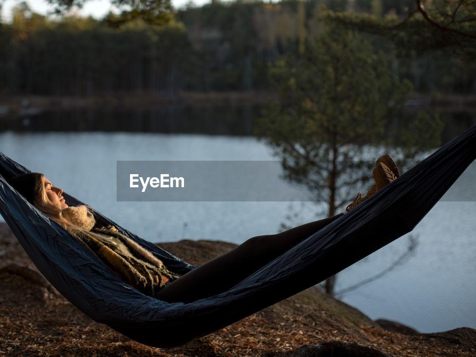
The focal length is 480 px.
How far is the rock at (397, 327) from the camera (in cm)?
348.1
